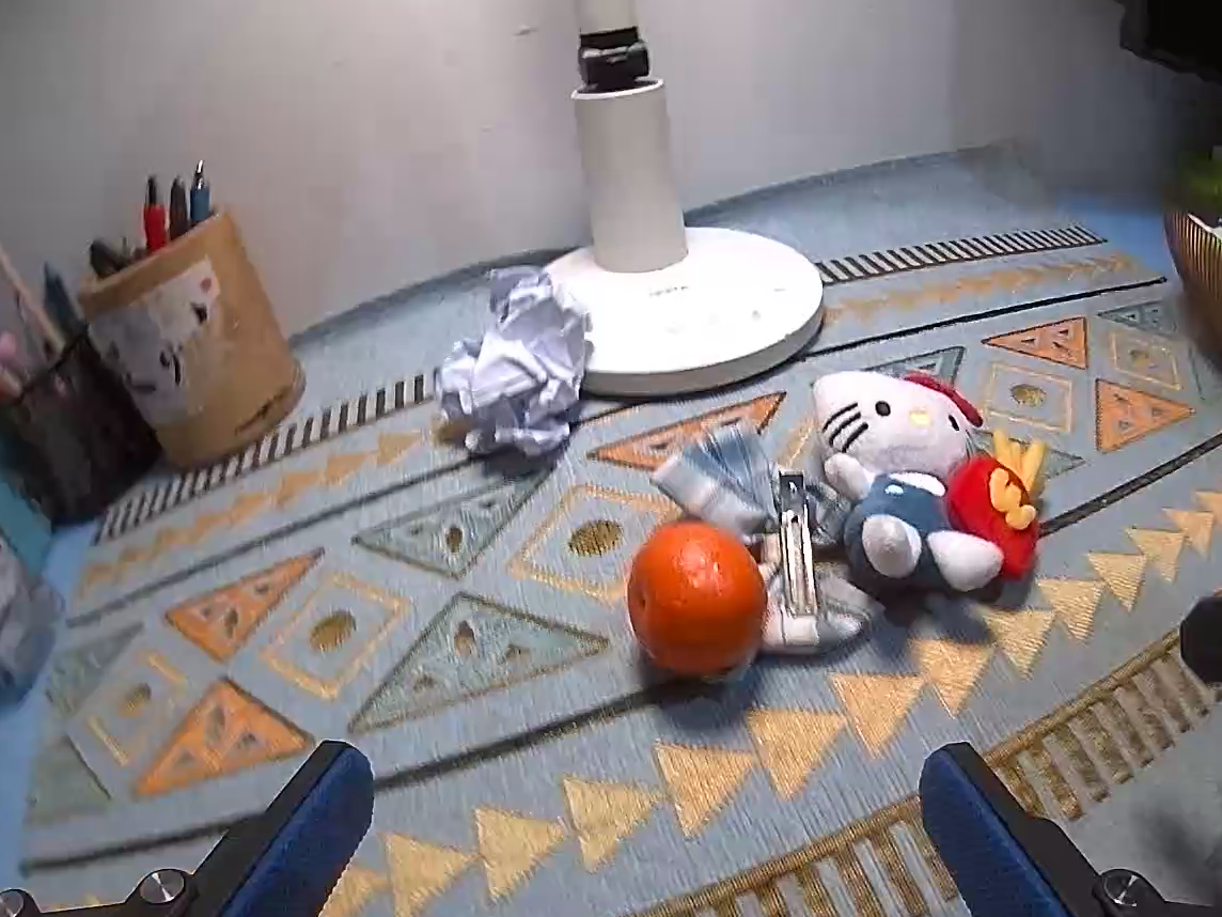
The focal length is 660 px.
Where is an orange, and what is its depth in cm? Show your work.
Pixel: (693, 589)
Opposite edges: (696, 522), (696, 674)
Size in pixels = 674 − 522 = 152 px
Real size ≈ 3.9 cm
Depth = focal length × real size / size in pixels = 660 × 3.9 / 152 = 16.9 cm
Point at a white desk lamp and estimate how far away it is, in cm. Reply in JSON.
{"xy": [688, 309], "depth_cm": 29.0}
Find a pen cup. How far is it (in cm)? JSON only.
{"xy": [100, 454], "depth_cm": 28.5}
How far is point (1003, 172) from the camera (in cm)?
39.2
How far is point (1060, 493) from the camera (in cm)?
21.1
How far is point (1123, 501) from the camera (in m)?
0.203
